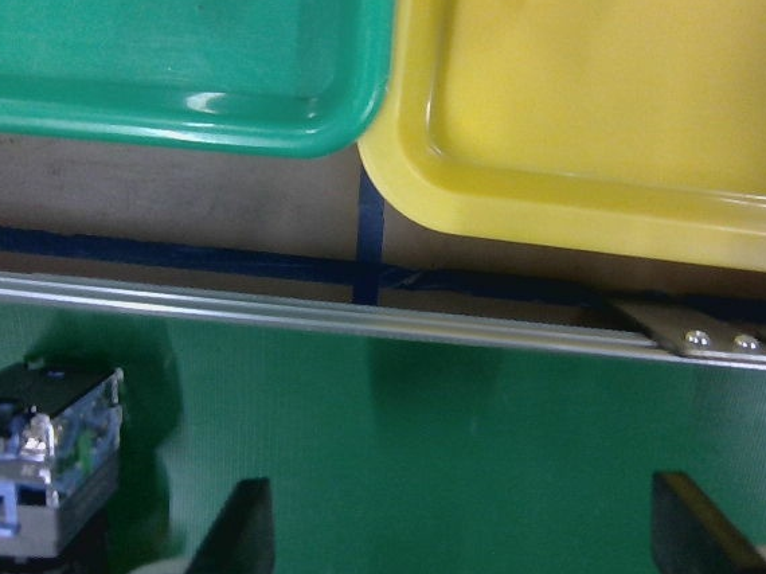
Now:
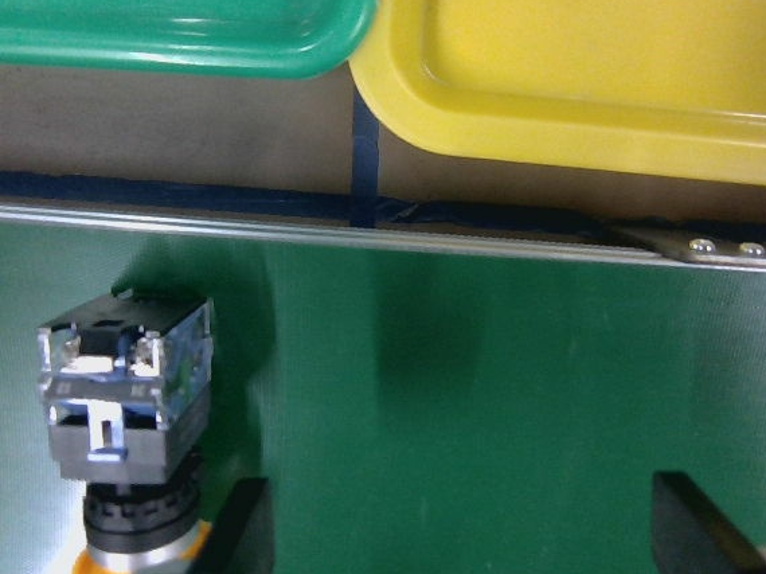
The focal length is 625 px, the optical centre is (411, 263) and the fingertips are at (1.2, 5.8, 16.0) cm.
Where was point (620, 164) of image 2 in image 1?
[621, 248]
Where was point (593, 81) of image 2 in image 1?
[597, 160]
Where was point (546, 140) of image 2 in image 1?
[548, 223]
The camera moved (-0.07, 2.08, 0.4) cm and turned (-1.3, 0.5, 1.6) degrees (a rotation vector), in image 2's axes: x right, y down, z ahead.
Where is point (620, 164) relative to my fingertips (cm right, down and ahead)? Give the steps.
In image 1: (621, 248)
Lens distortion: small
Corrected for the turn = (621, 248) rotated by (1.3, -0.5, -1.6) degrees = (614, 228)
Parallax in y = 228 - 164 = 64 px
Pixels from centre = 228 - 263 = -35 px
Depth = (focal length * move down - pixels from centre * move ahead) / parallax = (625 * 2.08 - (-35) * 0.4) / 64 = (1300 - (-14)) / 64 = 1314 / 64 = 20.5 cm
Right of the camera = (x - centre x) * depth / focal length = (620 - 411) * 20.5 / 625 = 6.9 cm
Down from the camera = (y - centre y) * depth / focal length = (164 - 263) * 20.5 / 625 = -3.2 cm
Offset = (right, down, depth) - fingertips = (6.9, -3.2, 20.5) - (1.2, 5.8, 16.0) = (5.7, -9.0, 4.5) cm
Would the fingertips close on that exact spot? no
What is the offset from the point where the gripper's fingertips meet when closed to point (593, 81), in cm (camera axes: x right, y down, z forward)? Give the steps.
In image 1: (597, 160)
Lens distortion: small
Corrected for the turn = (597, 160) rotated by (1.3, -0.5, -1.6) degrees = (589, 141)
Parallax in y = 141 - 81 = 60 px
Pixels from centre = 141 - 263 = -122 px
Depth = (focal length * move down - pixels from centre * move ahead) / parallax = (625 * 2.08 - (-122) * 0.4) / 60 = (1300 - (-48.8)) / 60 = 1348.8 / 60 = 22.5 cm
Right of the camera = (x - centre x) * depth / focal length = (593 - 411) * 22.5 / 625 = 6.6 cm
Down from the camera = (y - centre y) * depth / focal length = (81 - 263) * 22.5 / 625 = -6.6 cm
Offset = (right, down, depth) - fingertips = (6.6, -6.6, 22.5) - (1.2, 5.8, 16.0) = (5.4, -12.4, 6.5) cm
Would the fingertips close on that exact spot? no
